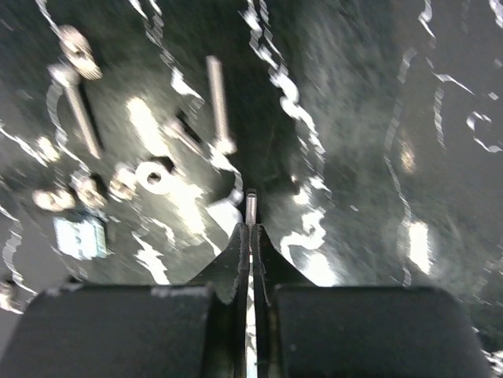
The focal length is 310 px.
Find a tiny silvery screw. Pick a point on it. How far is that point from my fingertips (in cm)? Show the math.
Where the fingertips would meet: at (250, 232), depth ≈ 14.9 cm
Tiny silvery screw: at (224, 143), depth ≈ 12.7 cm
Ahead = object depth - fingertip depth = 12.7 - 14.9 = -2.2 cm
Right of the fingertips ≈ -1.1 cm
Down from the fingertips ≈ -3.9 cm
Distance = sqrt(ahead^2 + right^2 + down^2) = sqrt((-2.2)^2 + (-1.1)^2 + (-3.9)^2) = 4.6 cm
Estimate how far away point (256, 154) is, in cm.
13.4
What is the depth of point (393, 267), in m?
0.17
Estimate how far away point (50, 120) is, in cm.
12.3
